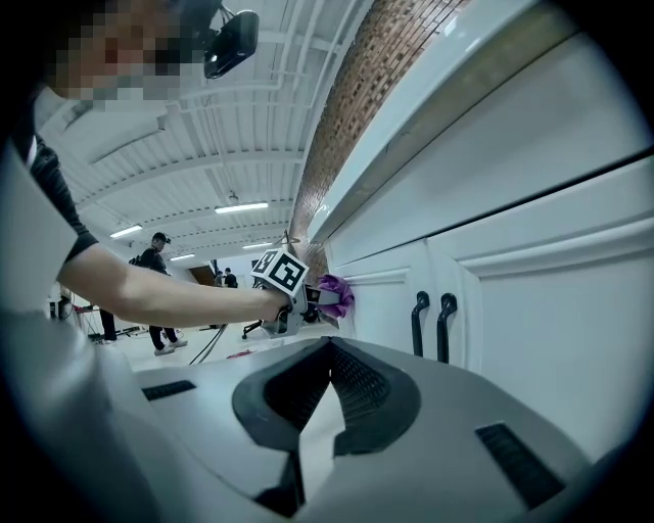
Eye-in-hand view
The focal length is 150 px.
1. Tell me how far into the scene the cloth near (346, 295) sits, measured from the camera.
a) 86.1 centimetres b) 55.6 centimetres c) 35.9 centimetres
c
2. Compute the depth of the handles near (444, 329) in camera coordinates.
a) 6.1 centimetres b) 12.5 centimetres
b
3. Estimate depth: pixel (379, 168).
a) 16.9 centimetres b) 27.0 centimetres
a
